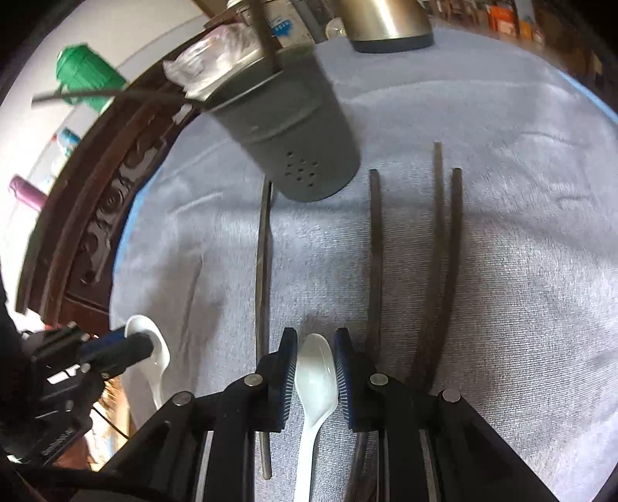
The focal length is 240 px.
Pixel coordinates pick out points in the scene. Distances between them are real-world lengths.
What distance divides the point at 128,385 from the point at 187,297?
16.9 centimetres

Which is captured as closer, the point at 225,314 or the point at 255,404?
the point at 255,404

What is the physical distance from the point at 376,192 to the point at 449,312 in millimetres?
94

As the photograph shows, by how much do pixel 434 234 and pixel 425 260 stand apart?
18mm

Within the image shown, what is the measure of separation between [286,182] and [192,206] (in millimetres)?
157

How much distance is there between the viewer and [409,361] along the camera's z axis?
0.11m

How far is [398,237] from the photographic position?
137 mm

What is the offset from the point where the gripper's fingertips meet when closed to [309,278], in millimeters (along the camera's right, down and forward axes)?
(-4, -33, 24)

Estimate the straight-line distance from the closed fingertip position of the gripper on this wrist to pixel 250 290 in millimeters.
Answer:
67

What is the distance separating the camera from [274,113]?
10.3 cm

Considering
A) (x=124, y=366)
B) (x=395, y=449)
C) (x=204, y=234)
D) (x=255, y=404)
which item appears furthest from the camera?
(x=204, y=234)

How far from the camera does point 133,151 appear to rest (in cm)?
35.0

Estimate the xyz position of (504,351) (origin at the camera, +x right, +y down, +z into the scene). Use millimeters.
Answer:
(102, 42, 91)

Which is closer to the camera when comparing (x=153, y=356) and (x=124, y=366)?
(x=124, y=366)

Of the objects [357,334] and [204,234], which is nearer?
[357,334]

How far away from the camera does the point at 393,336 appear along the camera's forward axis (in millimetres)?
120

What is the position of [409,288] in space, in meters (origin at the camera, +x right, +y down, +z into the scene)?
(0.053, 0.009, 0.125)

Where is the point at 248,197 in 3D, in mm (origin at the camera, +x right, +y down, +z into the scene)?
(-61, -71, 210)

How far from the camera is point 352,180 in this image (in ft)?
0.55

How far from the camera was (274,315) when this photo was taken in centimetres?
15.4

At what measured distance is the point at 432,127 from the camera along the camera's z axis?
0.511ft

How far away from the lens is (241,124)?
11.0cm

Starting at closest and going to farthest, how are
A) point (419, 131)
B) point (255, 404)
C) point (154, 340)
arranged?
point (255, 404)
point (154, 340)
point (419, 131)

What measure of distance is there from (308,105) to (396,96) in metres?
0.15

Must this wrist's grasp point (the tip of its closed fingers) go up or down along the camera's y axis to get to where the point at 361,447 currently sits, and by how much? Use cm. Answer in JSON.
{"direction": "down", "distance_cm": 6.0}

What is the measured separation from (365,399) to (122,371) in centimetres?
13.2

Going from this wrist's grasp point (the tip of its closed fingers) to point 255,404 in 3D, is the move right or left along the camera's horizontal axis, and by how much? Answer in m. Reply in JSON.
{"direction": "left", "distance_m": 0.021}
